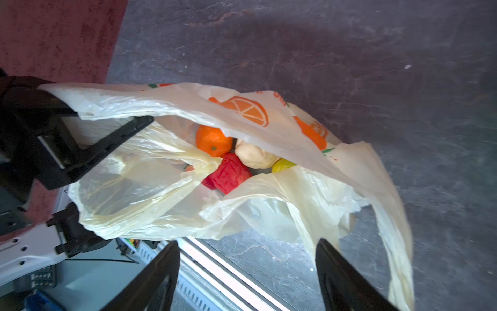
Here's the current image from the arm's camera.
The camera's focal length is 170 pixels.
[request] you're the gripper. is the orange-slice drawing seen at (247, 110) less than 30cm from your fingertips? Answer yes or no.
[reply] Yes
